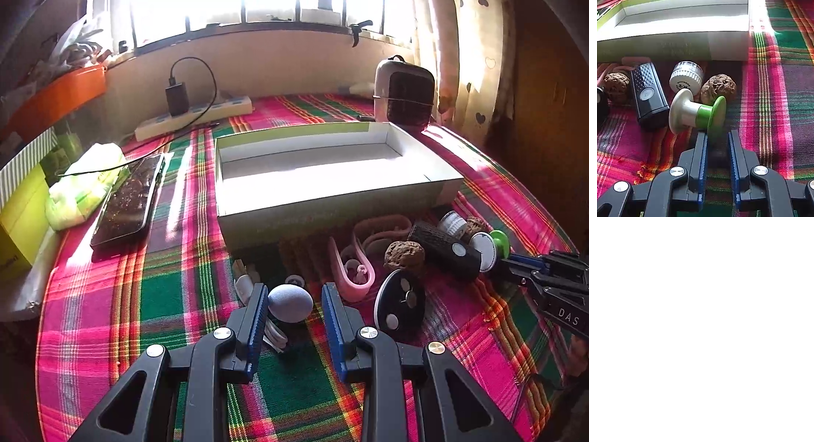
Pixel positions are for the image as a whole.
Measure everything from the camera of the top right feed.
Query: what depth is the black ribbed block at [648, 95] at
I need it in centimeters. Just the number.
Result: 14.1
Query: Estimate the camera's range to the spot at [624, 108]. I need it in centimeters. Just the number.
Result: 16.6
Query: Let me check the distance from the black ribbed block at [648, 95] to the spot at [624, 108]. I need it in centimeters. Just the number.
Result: 4.4
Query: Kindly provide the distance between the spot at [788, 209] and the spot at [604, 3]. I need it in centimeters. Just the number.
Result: 64.4
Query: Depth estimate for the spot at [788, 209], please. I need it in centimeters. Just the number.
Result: 5.6
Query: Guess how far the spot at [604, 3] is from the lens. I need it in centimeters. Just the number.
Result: 44.8
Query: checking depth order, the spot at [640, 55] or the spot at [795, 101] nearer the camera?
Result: spot at [795, 101]
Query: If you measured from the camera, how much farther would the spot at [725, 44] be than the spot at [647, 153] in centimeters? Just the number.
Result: 2.8
